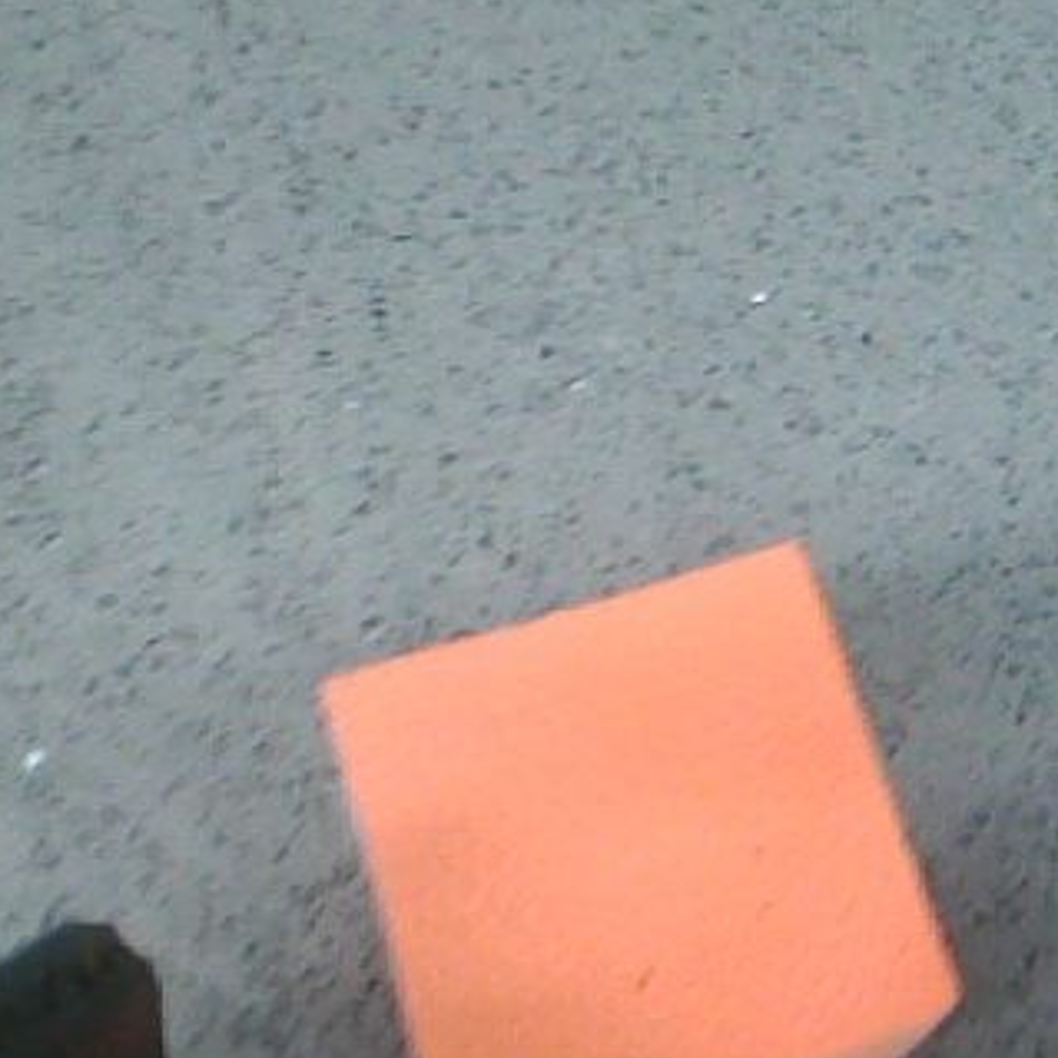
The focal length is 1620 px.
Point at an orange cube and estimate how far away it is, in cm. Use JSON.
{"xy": [661, 926], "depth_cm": 17.9}
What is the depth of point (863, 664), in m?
0.258
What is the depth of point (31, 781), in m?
0.243
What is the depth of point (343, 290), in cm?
27.7
